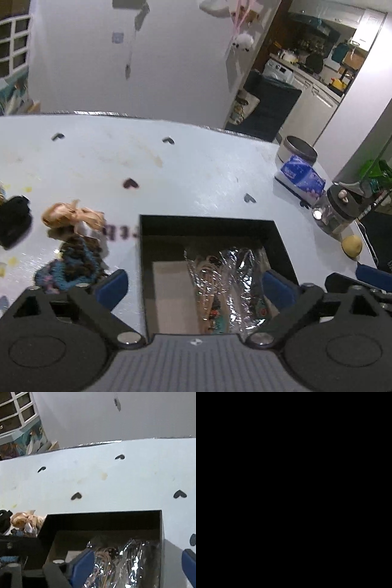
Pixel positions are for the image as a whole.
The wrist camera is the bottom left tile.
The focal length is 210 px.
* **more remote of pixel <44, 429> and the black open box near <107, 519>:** Pixel <44, 429>.
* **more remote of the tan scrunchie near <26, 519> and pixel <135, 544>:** The tan scrunchie near <26, 519>.
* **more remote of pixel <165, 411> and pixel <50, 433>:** Pixel <50, 433>.
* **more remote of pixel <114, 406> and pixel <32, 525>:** Pixel <114, 406>.
